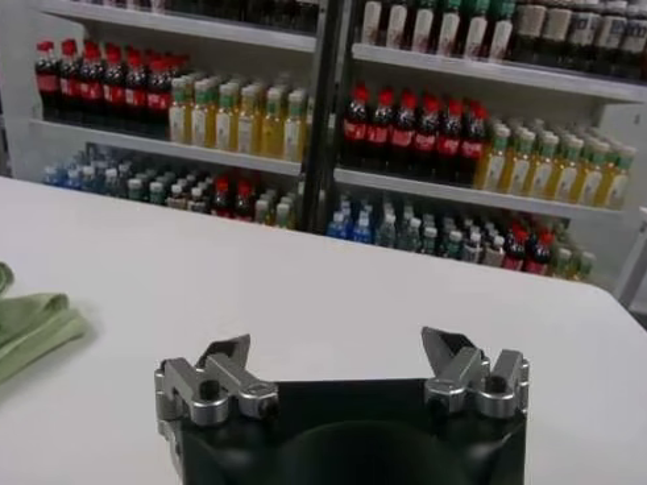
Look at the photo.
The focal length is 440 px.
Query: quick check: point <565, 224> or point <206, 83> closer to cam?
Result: Point <206, 83>
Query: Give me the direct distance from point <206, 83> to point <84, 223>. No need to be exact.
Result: 0.9 metres
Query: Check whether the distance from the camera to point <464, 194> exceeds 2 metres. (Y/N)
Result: N
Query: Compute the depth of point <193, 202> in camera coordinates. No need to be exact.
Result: 1.5 metres
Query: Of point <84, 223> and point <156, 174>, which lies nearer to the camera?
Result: Point <84, 223>
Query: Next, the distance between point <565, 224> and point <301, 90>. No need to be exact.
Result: 1.1 metres
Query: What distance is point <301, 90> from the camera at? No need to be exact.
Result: 1.4 metres
